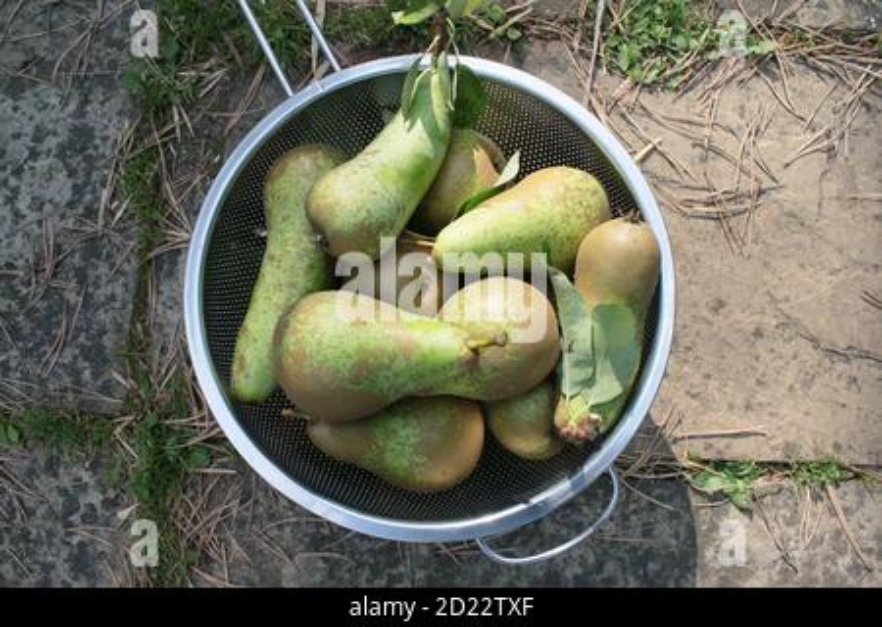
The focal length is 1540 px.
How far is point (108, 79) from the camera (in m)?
0.90
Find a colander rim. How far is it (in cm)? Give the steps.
Location: (404, 526)
Opposite edges: (185, 275), (667, 357)
Apparent size = √((667 - 185)² + (357 - 275)²) = 489 px
True size ≈ 24.0 cm
Depth = focal length × true size / apparent size = 1540 × 24.0 / 489 = 75.6 cm
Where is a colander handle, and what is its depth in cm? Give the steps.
Location: (565, 545)
Opposite edges: (494, 561), (618, 502)
Apparent size = √((618 - 494)² + (561 - 502)²) = 137 px
True size ≈ 7.0 cm
Depth = focal length × true size / apparent size = 1540 × 7.0 / 137 = 78.7 cm
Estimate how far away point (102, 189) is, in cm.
89.4
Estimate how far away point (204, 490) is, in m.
0.88
